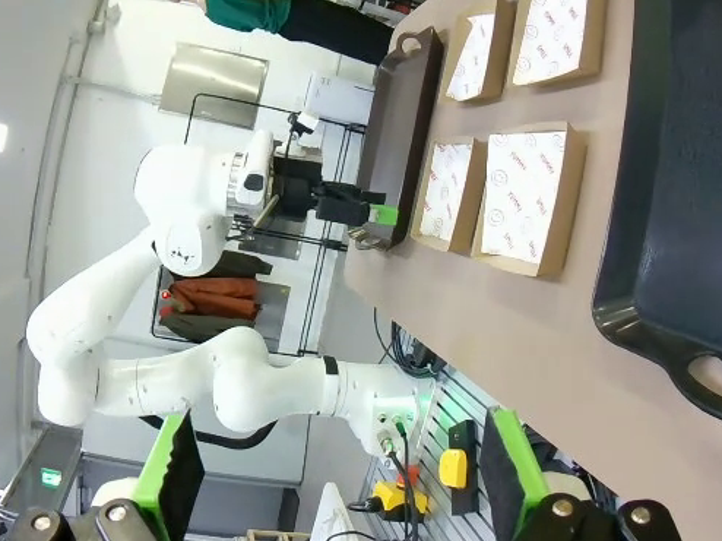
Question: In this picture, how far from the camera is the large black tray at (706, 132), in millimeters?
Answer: 312

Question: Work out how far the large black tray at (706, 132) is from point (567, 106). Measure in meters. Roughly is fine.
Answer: 0.19

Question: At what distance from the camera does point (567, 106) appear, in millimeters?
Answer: 490

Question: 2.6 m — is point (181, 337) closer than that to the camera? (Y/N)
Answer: N

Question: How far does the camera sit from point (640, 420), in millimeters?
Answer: 344

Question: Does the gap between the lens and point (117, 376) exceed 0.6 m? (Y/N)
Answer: Y

